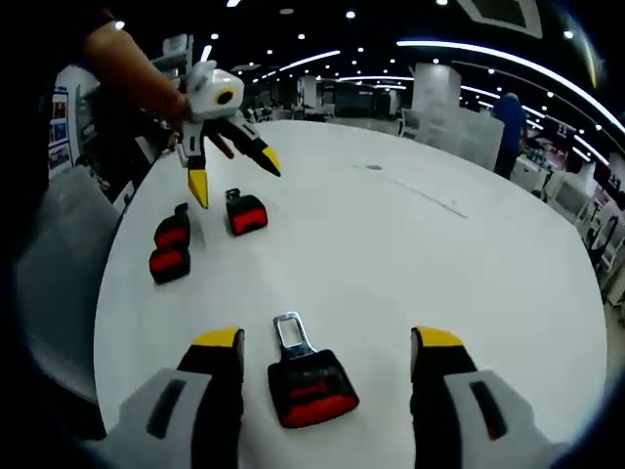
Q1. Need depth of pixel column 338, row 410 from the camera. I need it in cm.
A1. Roughly 9.1 centimetres

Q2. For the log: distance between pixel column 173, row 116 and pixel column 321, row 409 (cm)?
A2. Roughly 37.5 centimetres

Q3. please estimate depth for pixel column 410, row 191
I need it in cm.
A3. Roughly 37.0 centimetres

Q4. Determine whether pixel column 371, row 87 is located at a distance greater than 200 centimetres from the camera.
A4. Yes

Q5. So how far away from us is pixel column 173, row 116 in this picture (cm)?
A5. Roughly 20.7 centimetres

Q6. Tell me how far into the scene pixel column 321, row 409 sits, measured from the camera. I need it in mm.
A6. Roughly 90 millimetres

